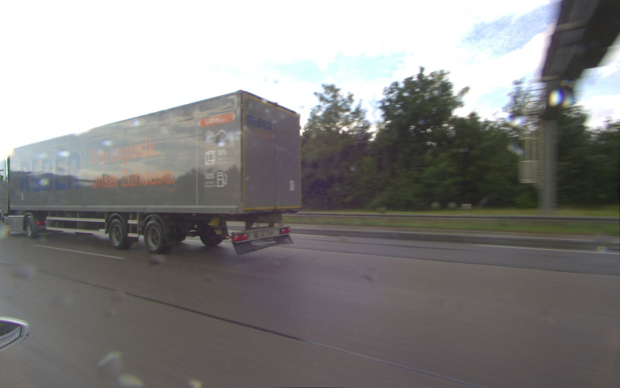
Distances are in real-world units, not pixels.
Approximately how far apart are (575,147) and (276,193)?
91.0 ft

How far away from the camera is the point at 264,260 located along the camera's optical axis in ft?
25.9

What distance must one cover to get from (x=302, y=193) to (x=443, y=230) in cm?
1162

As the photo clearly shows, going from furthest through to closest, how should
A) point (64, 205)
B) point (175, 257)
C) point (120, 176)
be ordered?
point (64, 205)
point (120, 176)
point (175, 257)

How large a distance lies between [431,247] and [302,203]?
5.13 metres

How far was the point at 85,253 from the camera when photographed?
30.3 ft

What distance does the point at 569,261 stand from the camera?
807 centimetres

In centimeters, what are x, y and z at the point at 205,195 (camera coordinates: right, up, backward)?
(-264, 11, -794)

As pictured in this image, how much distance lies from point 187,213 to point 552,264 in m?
9.19

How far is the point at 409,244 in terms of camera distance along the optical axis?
11.3 m

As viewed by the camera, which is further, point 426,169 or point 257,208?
point 426,169

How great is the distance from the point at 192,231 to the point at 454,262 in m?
6.65

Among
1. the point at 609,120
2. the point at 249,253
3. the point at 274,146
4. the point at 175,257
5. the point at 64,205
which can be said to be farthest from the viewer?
the point at 609,120

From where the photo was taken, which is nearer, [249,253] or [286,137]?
[286,137]

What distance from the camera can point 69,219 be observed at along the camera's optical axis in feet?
44.4

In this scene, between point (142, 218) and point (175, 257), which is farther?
point (142, 218)

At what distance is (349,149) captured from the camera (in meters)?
37.1

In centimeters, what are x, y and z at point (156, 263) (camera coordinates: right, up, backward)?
(-383, -151, -786)

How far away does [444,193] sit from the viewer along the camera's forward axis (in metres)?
27.5

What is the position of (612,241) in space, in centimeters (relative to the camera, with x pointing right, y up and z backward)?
(1169, -153, -1226)

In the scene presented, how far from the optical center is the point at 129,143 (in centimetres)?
998

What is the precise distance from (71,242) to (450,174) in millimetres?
27222

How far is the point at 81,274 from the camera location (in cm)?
670
